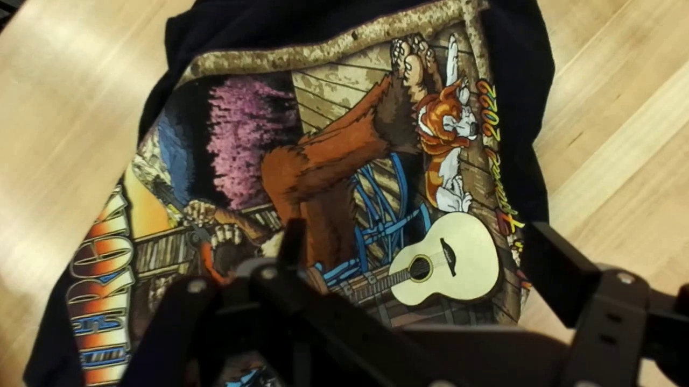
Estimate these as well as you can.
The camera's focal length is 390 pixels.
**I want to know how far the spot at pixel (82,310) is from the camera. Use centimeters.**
approx. 25.5 centimeters

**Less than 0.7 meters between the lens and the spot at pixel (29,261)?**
yes

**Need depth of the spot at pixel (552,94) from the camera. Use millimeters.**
approx. 262 millimeters

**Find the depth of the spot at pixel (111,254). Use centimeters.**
approx. 25.8 centimeters

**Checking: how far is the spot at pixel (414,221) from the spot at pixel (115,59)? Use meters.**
approx. 0.260 meters

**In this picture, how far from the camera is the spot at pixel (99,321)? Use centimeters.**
approx. 24.9 centimeters

